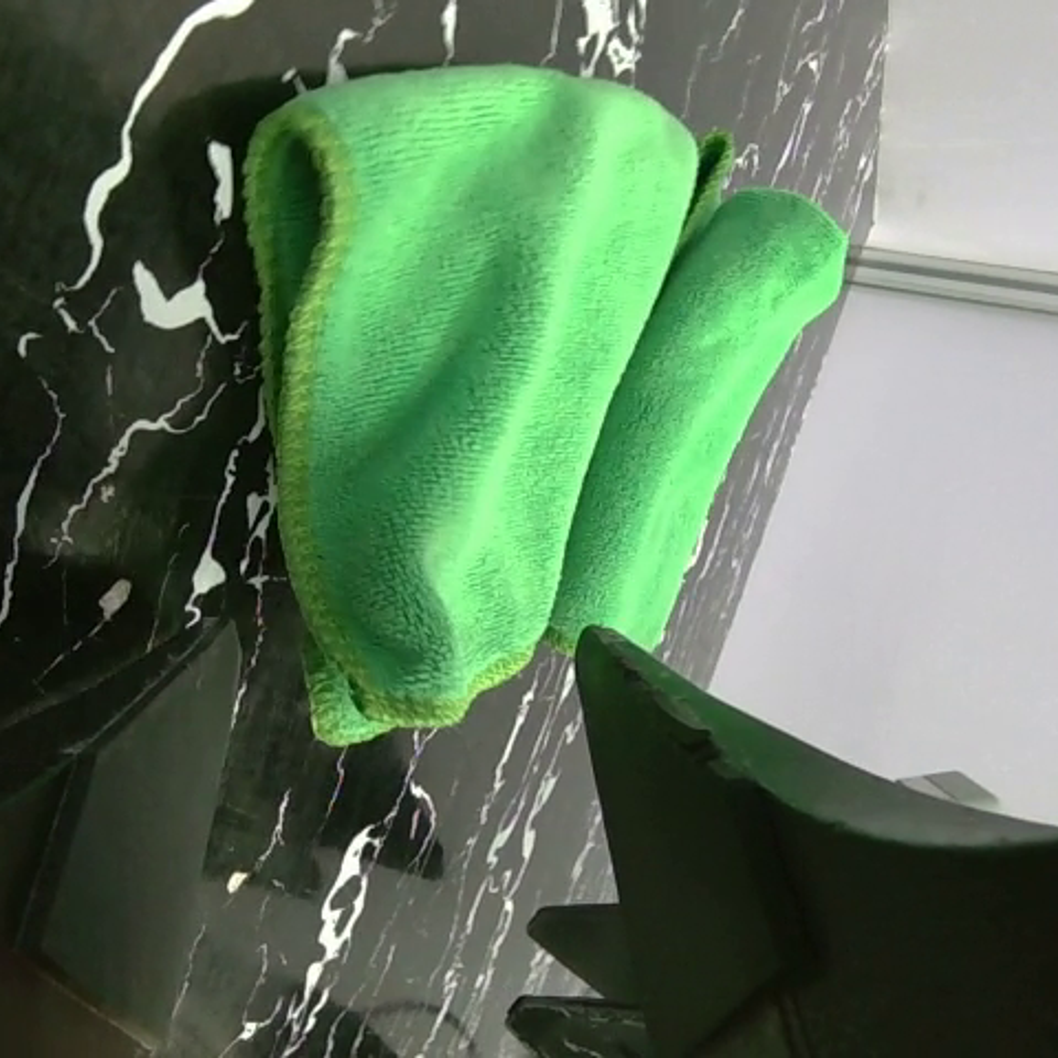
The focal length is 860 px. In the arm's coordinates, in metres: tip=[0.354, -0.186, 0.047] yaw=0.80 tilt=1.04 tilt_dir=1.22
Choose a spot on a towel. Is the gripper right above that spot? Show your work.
Towel: at (466, 230)
Going straight down, the gripper lands at: (406, 648)
Gap right in the picture ≈ 0.047 m
Gap up in the picture ≈ 0.061 m
Picture right, in the arm's axes = (cos(yaw), sin(yaw)) = (cos(0.80), sin(0.80)) = (0.697, 0.717)
Picture up, in the arm's axes = (-sin(yaw), cos(yaw)) = (-0.717, 0.697)
Move = gap right · picture right + gap up · picture up = 0.047 · (0.697, 0.717) + 0.061 · (-0.717, 0.697) = (-0.011, 0.076) m
Target = tip + move = (0.354, -0.186) + (-0.011, 0.076) = (0.343, -0.110) m
Distance to move = √((-0.011)² + 0.076²) = 0.077 m
Lined up (within 0.02 m)? 0.077 ≥ 0.02, so no
